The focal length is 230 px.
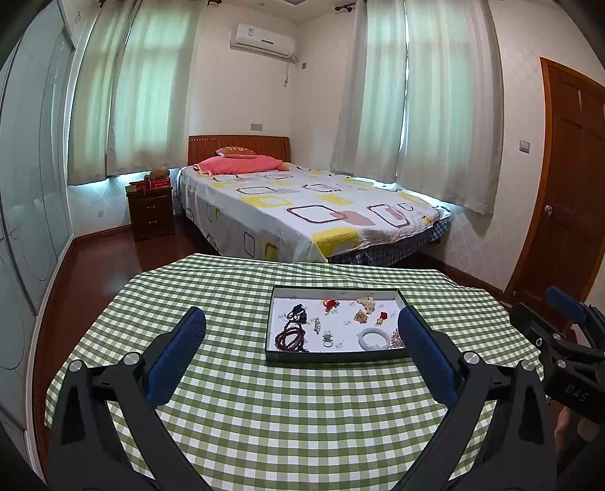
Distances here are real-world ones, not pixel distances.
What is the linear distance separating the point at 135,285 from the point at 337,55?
114.07 inches

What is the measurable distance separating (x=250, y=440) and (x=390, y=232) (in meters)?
1.022

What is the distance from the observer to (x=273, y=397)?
0.323 meters

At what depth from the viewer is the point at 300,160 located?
2922 millimetres

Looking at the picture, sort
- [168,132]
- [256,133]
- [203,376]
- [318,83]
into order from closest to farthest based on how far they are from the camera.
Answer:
[203,376], [168,132], [318,83], [256,133]

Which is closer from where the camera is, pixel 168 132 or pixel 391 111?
pixel 391 111

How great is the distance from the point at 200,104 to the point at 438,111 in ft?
7.820

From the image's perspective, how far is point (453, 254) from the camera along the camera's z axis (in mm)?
1679

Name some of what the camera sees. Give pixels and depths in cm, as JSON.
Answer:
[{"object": "bench", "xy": [234, 424], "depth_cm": 26.5}, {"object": "bed", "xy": [303, 211], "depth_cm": 103.2}]

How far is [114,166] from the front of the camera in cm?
160.2

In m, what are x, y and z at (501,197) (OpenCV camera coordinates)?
(1.502, -0.356, 1.260)

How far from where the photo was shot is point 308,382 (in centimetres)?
35.7

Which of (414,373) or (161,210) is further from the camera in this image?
(161,210)

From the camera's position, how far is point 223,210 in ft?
4.155

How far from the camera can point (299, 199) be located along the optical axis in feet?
4.075

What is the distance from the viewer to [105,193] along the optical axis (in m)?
1.703

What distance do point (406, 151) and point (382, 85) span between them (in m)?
0.698

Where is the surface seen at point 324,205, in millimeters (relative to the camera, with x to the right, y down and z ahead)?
(113, -200, 1167)
